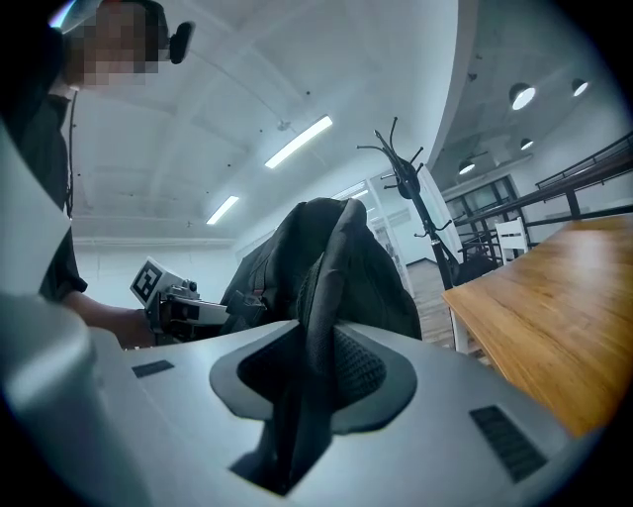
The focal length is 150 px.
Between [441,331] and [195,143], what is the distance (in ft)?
14.601

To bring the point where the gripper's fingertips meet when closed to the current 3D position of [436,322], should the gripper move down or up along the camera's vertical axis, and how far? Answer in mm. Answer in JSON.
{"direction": "down", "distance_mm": 785}

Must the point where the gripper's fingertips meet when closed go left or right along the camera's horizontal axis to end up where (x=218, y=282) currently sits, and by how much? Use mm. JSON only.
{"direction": "left", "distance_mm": 2924}

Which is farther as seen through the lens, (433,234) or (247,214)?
(247,214)

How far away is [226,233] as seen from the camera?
4391mm

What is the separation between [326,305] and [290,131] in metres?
3.268

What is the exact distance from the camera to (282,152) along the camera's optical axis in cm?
196.9

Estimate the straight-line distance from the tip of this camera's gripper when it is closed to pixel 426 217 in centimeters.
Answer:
86.0

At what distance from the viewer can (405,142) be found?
2222 millimetres

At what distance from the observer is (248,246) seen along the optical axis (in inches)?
165.94

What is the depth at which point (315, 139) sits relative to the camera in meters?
2.513

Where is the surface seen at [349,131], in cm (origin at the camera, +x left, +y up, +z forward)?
(-60.2, 229.0, 239.4)

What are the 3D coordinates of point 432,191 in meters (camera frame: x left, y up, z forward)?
(-1.953, 1.015, 2.101)

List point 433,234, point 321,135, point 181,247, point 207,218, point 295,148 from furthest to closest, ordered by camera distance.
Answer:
point 207,218
point 181,247
point 321,135
point 295,148
point 433,234

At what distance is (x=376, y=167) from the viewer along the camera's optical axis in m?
2.563

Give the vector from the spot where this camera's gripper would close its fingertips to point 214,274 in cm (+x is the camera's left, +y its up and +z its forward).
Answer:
(305.4, -64.3, 378.7)

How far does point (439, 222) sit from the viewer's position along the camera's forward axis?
7.027 ft

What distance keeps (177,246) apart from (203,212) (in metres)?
1.239

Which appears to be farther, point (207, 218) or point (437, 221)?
point (207, 218)

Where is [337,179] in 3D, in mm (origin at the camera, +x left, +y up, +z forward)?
(-411, 1492, 2952)

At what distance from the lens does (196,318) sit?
0.152 meters

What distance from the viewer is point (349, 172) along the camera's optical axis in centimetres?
283.6

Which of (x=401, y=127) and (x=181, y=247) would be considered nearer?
(x=401, y=127)

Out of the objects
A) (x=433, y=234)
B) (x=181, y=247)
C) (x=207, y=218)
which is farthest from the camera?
(x=207, y=218)

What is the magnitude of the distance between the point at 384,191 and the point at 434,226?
91.76 inches

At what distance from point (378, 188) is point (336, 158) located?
3.593 ft

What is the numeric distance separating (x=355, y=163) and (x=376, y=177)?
22.21 inches
